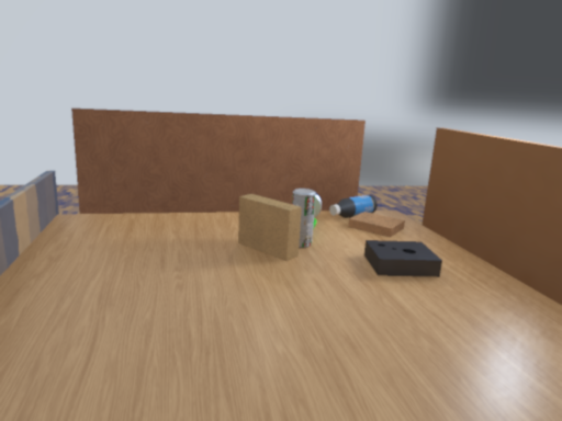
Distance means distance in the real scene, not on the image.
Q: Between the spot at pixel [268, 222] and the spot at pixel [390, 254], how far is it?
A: 27 centimetres
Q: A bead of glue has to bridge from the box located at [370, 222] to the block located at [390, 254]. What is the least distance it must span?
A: 13 centimetres
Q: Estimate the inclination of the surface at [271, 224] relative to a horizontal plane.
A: 90°
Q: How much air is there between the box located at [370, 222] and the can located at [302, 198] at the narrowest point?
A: 19 centimetres
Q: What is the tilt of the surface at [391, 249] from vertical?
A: 90°
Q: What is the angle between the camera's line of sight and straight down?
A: 74°
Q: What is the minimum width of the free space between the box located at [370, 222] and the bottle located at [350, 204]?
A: 1 centimetre
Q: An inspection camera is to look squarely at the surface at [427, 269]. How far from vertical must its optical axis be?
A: 90°
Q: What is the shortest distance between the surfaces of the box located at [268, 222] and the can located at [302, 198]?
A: 4 centimetres
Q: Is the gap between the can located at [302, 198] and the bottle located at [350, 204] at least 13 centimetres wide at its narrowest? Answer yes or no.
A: yes
